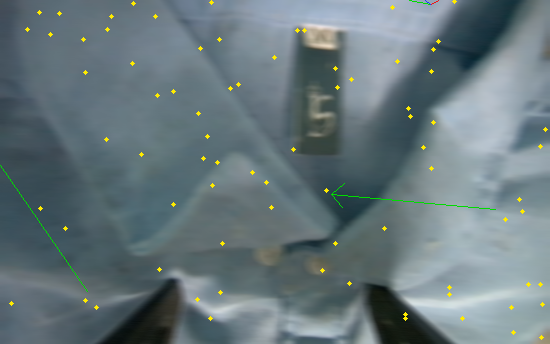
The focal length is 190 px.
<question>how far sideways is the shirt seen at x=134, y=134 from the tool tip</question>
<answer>Left: 5.2 cm</answer>
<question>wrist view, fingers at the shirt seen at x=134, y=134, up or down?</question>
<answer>Up</answer>
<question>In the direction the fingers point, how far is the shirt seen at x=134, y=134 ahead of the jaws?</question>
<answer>1.3 cm</answer>
